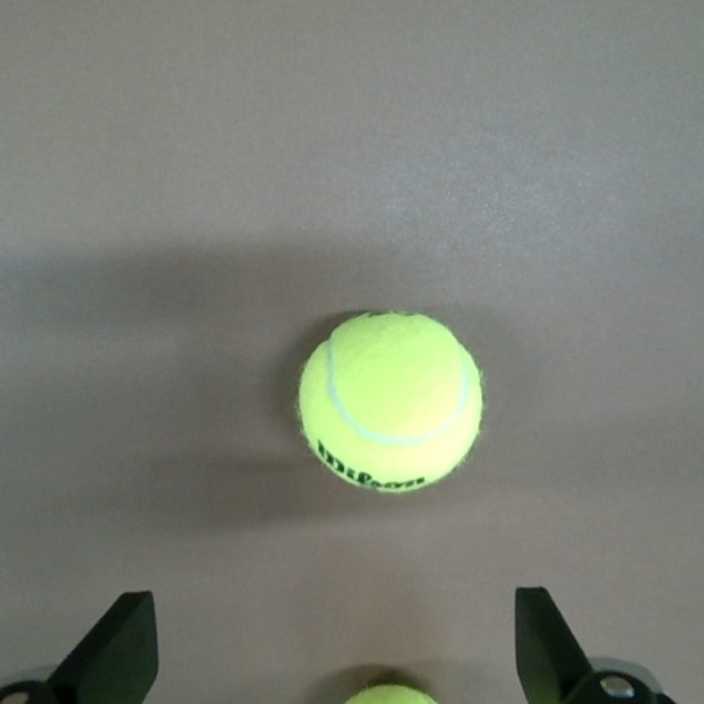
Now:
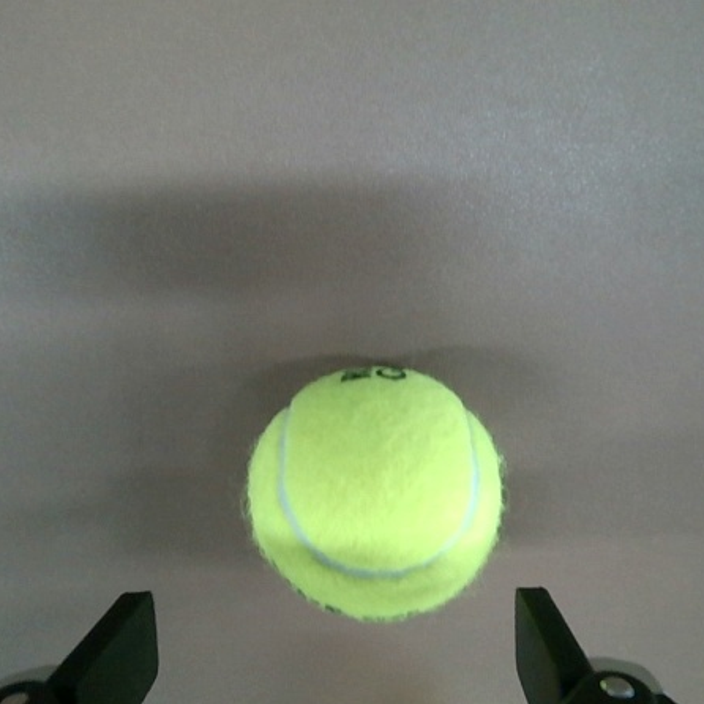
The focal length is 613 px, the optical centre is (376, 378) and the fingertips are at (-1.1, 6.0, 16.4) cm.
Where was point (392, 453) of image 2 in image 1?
[409, 357]
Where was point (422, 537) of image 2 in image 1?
[430, 414]
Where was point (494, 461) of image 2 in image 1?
[477, 375]
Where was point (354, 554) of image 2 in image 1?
[383, 427]
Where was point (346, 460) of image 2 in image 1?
[378, 362]
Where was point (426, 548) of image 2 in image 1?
[433, 423]
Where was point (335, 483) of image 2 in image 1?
[370, 378]
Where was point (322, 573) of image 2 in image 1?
[359, 443]
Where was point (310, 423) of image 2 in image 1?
[351, 341]
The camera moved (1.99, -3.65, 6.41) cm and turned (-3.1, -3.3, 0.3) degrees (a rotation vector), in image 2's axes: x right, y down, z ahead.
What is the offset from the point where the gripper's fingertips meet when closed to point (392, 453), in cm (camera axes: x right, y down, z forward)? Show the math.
Same point in image 1: (409, 357)
Lens distortion: small
With the camera's turn undone = (409, 357) rotated by (3.1, 3.3, -0.3) degrees = (445, 323)
Disparity in y = 323 - 453 = -130 px
Pixels from centre = 323 - 378 = -55 px
Depth = (focal length * move down - pixels from centre * move ahead) / disparity = (613 * (-3.65) - (-55) * 6.41) / (-130) = (-2237.45 - (-352.55)) / (-130) = -1884.9 / (-130) = 14.5 cm
Right of the camera = (x - centre x) * depth / focal length = (392 - 376) * 14.5 / 613 = 0.4 cm
Down from the camera = (y - centre y) * depth / focal length = (453 - 378) * 14.5 / 613 = 1.8 cm
From the fingertips = (right, down, depth) - fingertips = (0.4, 1.8, 14.5) - (-1.1, 6.0, 16.4) = (1.5, -4.2, -1.9) cm
Between the fingers? no
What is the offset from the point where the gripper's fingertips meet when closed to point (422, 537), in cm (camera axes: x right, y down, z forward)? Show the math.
Same point in image 1: (430, 414)
Lens distortion: small
With the camera's turn undone = (430, 414) rotated by (3.1, 3.3, -0.3) degrees = (466, 381)
Disparity in y = 381 - 537 = -156 px
Pixels from centre = 381 - 378 = 3 px
Depth = (focal length * move down - pixels from centre * move ahead) / disparity = (613 * (-3.65) - 3 * 6.41) / (-156) = (-2237.45 - 19.23) / (-156) = -2256.68 / (-156) = 14.5 cm
Right of the camera = (x - centre x) * depth / focal length = (422 - 376) * 14.5 / 613 = 1.1 cm
Down from the camera = (y - centre y) * depth / focal length = (537 - 378) * 14.5 / 613 = 3.8 cm
From the fingertips = (right, down, depth) - fingertips = (1.1, 3.8, 14.5) - (-1.1, 6.0, 16.4) = (2.2, -2.2, -1.9) cm
Between the fingers? no
